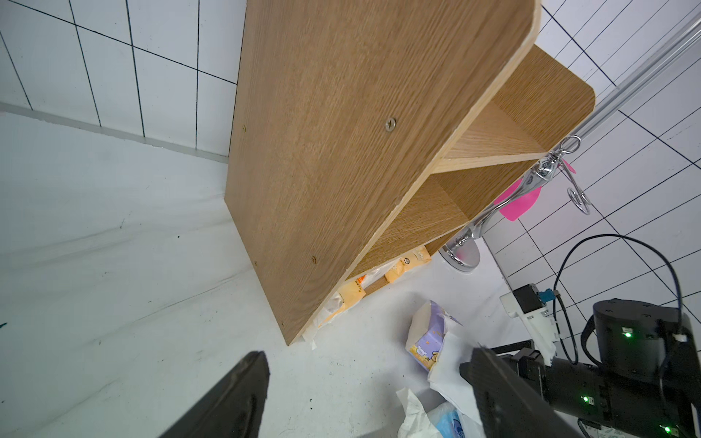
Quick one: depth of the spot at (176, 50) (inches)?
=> 14.7
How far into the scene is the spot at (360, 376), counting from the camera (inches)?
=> 14.4
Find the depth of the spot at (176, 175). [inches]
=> 16.4
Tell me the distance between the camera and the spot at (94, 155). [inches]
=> 14.7
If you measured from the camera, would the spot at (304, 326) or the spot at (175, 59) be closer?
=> spot at (304, 326)
